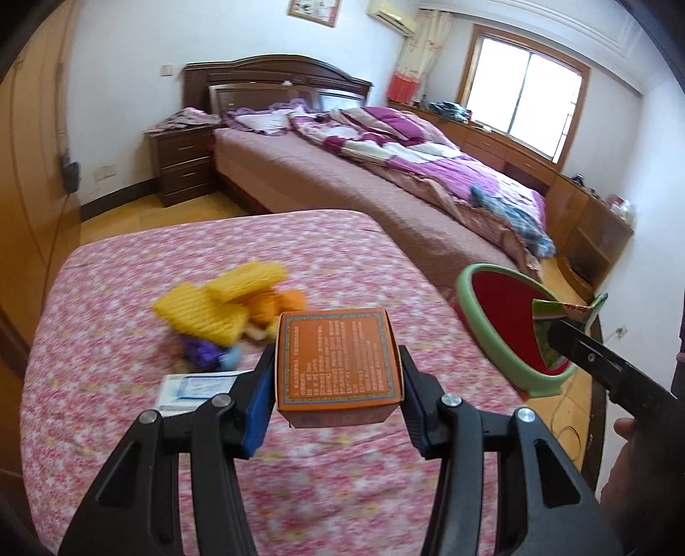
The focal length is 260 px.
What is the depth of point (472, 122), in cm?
256.4
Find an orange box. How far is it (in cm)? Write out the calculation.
Location: (338, 362)
Edge pixels: (274, 370), (401, 365)
Span in pixels = √((401 - 274)² + (370 - 365)²) = 127 px
Actual span ≈ 4.7 cm
Depth = focal length · actual span / span in pixels = 260 · 4.7 / 127 = 9.6 cm
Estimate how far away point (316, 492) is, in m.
0.15
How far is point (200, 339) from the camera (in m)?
0.20
